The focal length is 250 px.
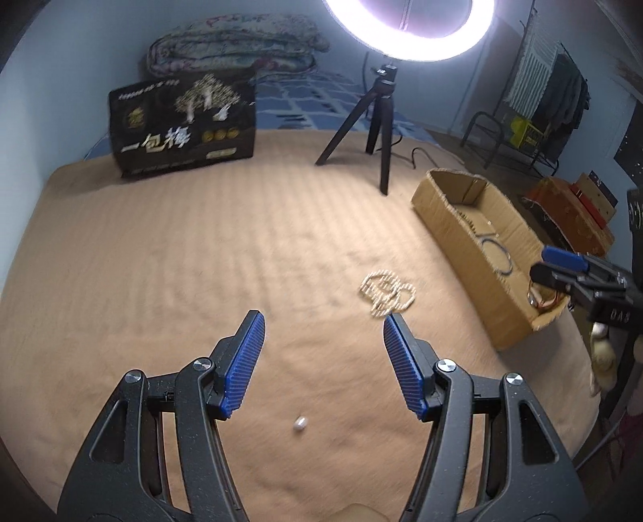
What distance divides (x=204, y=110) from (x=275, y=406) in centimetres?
37.8

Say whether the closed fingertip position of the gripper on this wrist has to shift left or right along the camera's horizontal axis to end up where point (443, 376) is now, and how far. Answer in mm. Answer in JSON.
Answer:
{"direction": "right", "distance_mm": 41}

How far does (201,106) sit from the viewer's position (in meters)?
0.28

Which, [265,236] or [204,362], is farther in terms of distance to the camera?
[265,236]

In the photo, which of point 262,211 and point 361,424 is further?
point 262,211

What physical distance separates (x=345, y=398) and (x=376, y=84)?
0.39 m

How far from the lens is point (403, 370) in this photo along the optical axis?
84 millimetres

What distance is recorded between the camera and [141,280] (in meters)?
0.20

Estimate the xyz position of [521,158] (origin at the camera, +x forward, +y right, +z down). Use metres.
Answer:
(1.947, 2.220, -1.059)

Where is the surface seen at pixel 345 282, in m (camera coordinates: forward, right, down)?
(0.250, 0.023, 0.030)

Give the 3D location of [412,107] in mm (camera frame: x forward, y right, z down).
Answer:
(1575, 690, -1120)

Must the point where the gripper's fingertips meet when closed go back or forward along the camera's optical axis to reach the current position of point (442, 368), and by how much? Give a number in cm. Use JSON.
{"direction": "back", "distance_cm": 5.9}

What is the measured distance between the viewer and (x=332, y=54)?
1.16 metres

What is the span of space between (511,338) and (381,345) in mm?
150

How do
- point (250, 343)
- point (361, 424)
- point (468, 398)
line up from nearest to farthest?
1. point (468, 398)
2. point (250, 343)
3. point (361, 424)

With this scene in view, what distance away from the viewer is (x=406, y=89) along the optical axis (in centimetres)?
144.5

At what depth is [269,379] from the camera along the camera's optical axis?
0.580 ft

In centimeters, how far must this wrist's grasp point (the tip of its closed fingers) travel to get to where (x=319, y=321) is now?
9.2

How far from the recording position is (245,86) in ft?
0.97

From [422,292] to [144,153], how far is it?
420 mm

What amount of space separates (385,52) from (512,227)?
0.34 metres

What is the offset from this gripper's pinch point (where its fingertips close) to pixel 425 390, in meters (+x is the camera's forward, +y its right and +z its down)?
(-0.065, 0.033, 0.009)

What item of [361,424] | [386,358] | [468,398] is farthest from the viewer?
[386,358]

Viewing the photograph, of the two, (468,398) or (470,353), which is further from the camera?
(470,353)

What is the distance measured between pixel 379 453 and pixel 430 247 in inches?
9.96

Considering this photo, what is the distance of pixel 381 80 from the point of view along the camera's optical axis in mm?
288

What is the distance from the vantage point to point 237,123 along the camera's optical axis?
1.060ft
